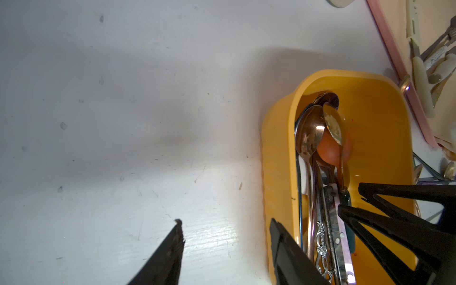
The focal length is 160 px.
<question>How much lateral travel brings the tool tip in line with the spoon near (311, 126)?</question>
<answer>Something like 8.8 centimeters right.</answer>
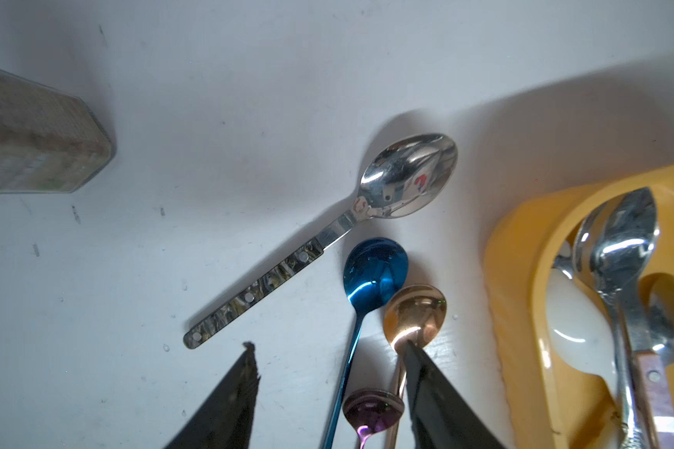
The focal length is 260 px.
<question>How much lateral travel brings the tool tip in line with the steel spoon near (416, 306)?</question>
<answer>Something like 5.2 centimeters right.</answer>
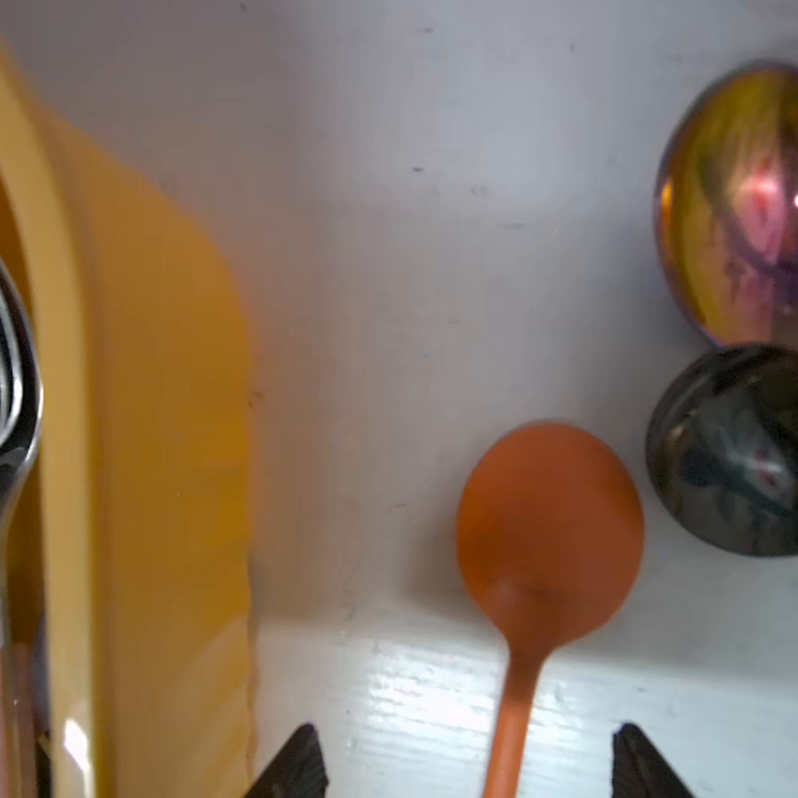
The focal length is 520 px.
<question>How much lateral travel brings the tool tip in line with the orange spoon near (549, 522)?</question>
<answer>Something like 1.9 centimeters right.</answer>
